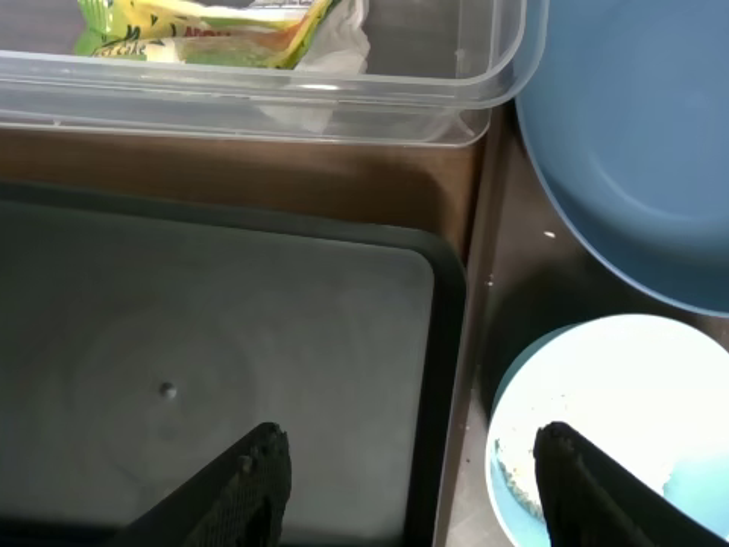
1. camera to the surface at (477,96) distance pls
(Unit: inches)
~5.4 in
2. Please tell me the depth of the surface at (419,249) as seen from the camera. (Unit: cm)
~23.8 cm
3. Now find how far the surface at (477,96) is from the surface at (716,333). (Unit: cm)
~19.3 cm
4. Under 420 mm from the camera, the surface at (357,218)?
yes
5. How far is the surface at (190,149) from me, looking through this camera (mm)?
~245 mm
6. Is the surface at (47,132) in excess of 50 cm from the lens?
no
